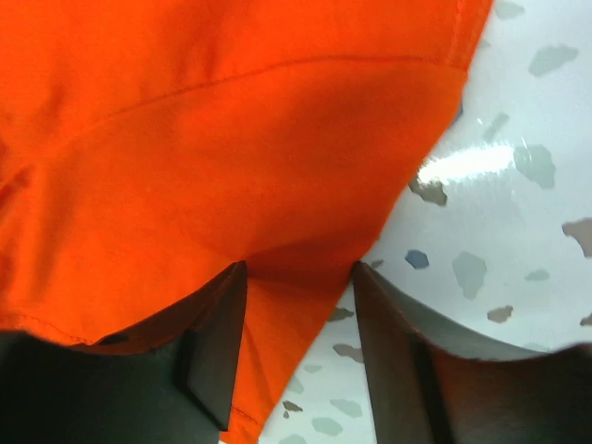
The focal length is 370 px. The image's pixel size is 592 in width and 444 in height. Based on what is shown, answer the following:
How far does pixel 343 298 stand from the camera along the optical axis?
0.156 m

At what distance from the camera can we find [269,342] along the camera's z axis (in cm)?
16.4

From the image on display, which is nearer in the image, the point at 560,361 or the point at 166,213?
the point at 560,361

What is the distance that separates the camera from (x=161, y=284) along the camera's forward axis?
0.533 ft

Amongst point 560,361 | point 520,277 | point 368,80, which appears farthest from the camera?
point 520,277

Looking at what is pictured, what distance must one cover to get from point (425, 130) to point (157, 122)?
9.5 centimetres

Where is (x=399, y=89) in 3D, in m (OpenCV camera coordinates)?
(0.034, -0.043, 0.120)

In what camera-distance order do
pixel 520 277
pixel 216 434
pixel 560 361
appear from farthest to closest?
pixel 520 277 → pixel 216 434 → pixel 560 361

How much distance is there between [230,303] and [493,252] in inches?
3.96

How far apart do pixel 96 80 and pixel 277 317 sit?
115 millimetres

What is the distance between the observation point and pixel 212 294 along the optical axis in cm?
10.6

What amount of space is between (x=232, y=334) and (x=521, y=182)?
112 millimetres

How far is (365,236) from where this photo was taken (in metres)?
0.141

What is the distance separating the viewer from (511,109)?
12.1 centimetres

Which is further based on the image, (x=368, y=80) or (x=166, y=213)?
(x=166, y=213)

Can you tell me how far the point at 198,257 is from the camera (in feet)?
0.505

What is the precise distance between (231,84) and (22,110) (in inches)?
3.29

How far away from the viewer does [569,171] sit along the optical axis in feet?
0.410

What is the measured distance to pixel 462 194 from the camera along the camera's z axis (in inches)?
5.25

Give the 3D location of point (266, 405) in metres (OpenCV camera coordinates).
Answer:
(-0.014, 0.090, 0.180)

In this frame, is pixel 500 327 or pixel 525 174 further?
pixel 500 327

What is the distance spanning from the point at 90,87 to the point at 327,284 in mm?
117

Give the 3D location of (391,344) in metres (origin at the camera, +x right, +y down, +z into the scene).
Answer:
(0.023, 0.030, 0.089)
